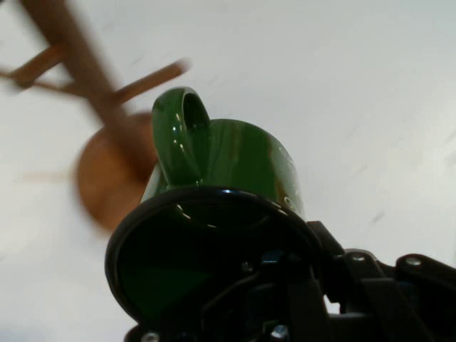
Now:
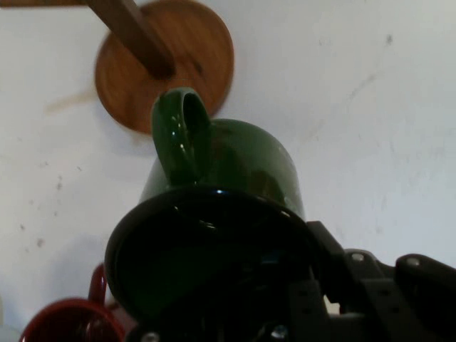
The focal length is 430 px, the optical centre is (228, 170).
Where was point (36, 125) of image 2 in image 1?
[3, 191]
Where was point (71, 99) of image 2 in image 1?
[49, 176]
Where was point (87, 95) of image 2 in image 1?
[67, 177]
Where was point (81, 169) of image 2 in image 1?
[28, 251]
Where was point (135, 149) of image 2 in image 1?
[92, 247]
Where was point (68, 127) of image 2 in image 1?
[34, 202]
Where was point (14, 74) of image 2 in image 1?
[5, 134]
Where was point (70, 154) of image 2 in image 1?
[24, 232]
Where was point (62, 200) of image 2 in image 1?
out of view
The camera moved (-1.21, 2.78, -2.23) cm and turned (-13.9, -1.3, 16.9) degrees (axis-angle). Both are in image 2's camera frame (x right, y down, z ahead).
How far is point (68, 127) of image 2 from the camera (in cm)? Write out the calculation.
Match in image 1: (34, 202)
Lens distortion: small
Corrected for the turn = (34, 202) rotated by (13.9, 1.3, -16.9) degrees = (49, 152)
Shift in y = 152 − 127 = 25 px
Pixels from centre = 152 − 170 = -18 px
Depth = (focal length × move down − pixels from centre × move ahead) / shift = (430 × 2.78 − (-18) × (-2.23)) / 25 = (1195.4 − 40.14) / 25 = 1155.26 / 25 = 46.2 cm
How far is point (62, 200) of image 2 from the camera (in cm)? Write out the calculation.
Match in image 1: out of view, so can't triangulate
Depth by eye ≈ 45.4 cm
